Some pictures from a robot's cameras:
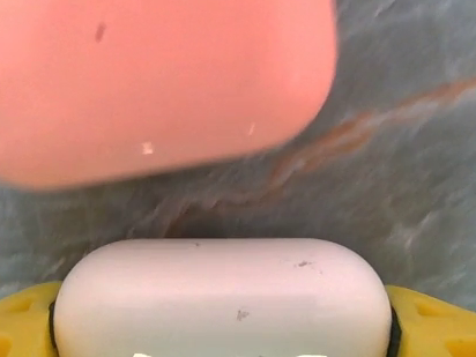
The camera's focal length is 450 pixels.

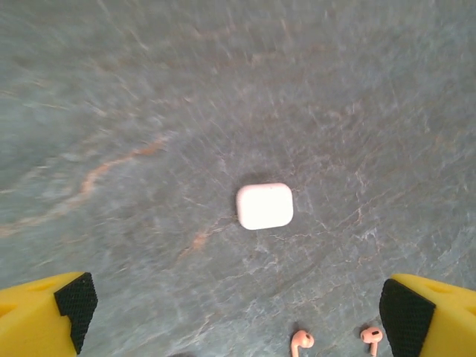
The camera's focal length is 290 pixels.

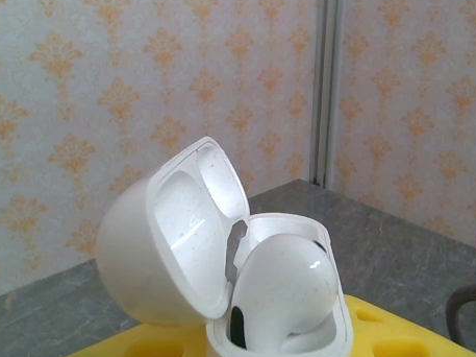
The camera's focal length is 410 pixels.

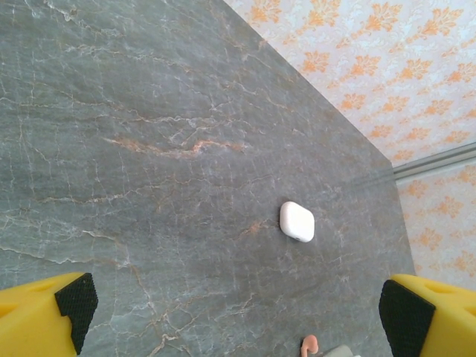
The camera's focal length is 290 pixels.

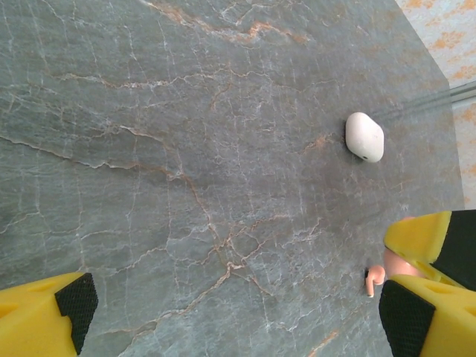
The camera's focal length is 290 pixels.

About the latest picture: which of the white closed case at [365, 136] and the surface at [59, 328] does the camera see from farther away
The white closed case at [365, 136]
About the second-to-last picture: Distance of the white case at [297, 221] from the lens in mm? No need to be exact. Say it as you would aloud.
Three hundred sixty-nine millimetres
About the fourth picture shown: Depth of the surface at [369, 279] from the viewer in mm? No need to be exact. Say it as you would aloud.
Five hundred six millimetres
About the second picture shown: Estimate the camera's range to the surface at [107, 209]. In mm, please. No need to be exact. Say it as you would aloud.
Two hundred sixty-one millimetres
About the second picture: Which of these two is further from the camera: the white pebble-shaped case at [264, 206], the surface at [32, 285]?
The white pebble-shaped case at [264, 206]
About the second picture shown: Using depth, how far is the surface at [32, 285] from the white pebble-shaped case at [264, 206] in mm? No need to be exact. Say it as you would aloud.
Two hundred twenty-five millimetres
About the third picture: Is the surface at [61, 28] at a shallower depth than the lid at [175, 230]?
No
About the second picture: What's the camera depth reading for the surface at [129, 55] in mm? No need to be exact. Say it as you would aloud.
Two hundred eighty-three millimetres
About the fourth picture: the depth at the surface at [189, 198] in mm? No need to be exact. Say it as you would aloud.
Two hundred eighty-seven millimetres
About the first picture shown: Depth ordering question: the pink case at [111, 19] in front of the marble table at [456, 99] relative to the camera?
Yes
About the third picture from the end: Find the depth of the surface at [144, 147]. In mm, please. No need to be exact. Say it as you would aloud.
Six hundred thirteen millimetres
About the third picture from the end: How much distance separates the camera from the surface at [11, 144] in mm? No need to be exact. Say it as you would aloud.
Four hundred ninety-nine millimetres
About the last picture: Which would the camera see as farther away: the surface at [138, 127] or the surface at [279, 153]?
The surface at [279, 153]
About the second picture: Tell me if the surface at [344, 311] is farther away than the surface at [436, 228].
No
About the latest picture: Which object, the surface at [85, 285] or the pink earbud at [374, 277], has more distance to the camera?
The pink earbud at [374, 277]
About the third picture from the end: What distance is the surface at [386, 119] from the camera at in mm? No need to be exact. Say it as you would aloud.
Seven hundred forty millimetres
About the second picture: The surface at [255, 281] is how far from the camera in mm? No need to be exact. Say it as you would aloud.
Two hundred ninety-seven millimetres
